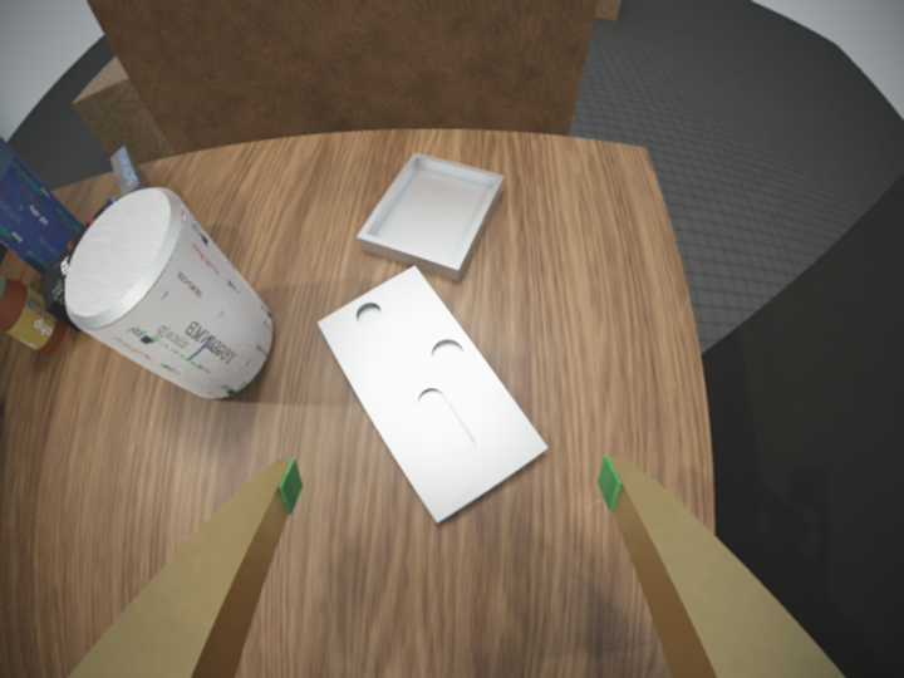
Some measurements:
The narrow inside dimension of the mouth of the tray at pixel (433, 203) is 0.059 m.
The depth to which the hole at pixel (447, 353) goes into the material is 0.007 m.
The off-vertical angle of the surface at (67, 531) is 90 degrees.
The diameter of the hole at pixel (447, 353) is 0.018 m.
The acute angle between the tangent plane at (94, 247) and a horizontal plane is 0 degrees.
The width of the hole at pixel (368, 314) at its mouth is 0.015 m.
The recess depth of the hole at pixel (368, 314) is 0.006 m.
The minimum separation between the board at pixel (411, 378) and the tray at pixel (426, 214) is 0.005 m.
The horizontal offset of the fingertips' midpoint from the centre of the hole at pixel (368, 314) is 0.104 m.
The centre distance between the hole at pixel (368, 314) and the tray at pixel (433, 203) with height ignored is 0.085 m.
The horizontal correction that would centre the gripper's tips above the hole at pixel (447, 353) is 0.068 m.
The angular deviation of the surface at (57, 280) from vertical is 90 degrees.
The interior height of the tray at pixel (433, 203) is 0.009 m.
